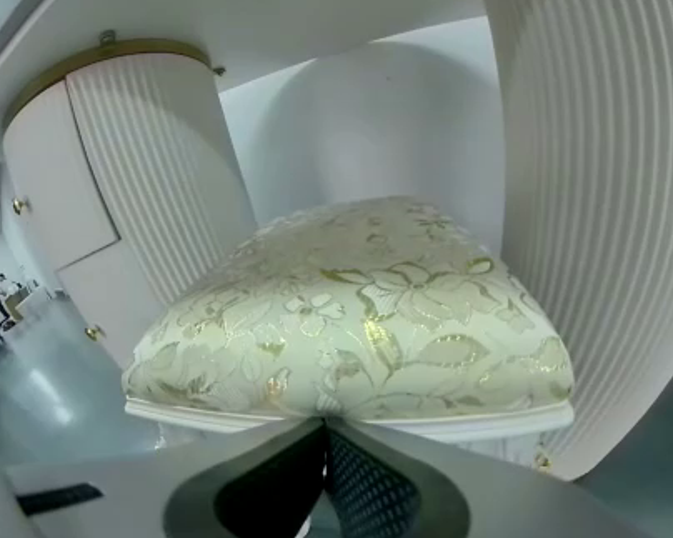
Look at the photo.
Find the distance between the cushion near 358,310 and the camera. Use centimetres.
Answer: 12.3
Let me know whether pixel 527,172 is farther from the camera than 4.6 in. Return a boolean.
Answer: True
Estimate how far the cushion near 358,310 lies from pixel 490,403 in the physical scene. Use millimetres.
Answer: 79
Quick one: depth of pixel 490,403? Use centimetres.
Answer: 9.7
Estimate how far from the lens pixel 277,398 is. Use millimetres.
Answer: 110
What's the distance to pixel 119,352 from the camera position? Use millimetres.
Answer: 320
